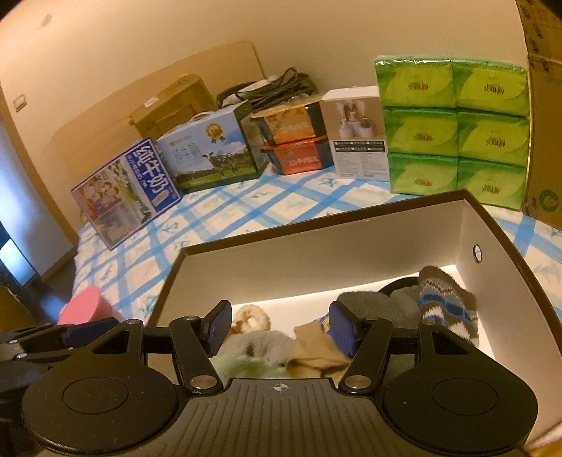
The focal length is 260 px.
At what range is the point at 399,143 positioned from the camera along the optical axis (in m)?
0.401

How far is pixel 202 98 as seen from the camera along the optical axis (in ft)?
3.849

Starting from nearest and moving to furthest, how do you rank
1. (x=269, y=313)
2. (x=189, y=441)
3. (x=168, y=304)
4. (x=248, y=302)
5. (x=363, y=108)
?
(x=189, y=441), (x=168, y=304), (x=269, y=313), (x=248, y=302), (x=363, y=108)

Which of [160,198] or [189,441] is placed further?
[160,198]

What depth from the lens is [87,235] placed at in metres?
0.858

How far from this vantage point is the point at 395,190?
458mm

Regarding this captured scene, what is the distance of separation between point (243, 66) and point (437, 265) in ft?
5.408

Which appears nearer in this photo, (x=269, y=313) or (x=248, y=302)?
(x=269, y=313)

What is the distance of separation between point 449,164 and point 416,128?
0.272 ft

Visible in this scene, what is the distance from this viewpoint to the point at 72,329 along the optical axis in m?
0.151

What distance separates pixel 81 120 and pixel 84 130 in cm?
6.6

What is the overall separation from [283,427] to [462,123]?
0.452 metres

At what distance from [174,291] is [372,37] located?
115.2 cm

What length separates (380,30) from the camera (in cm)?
73.7

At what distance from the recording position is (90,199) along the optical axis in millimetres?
586

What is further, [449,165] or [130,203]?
[130,203]

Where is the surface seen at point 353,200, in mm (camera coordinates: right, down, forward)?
(136, -79, 479)

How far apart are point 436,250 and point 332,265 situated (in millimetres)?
132

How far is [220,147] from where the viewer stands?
2.168 feet

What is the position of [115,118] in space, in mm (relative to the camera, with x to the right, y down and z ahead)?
(-898, -671, 1104)

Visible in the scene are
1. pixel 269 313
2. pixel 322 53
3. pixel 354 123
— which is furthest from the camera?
pixel 322 53

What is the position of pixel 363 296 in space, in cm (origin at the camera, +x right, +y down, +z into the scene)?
(7.3, 4.8, 22.4)

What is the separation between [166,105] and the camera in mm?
1090
